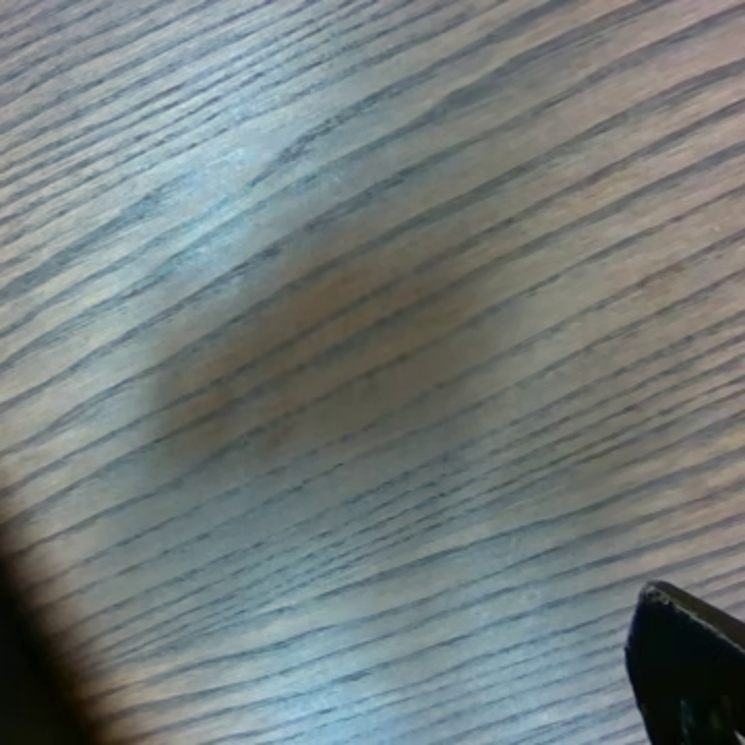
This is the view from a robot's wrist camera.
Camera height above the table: 18 centimeters
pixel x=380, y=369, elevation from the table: 0 centimeters
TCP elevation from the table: 9 centimeters
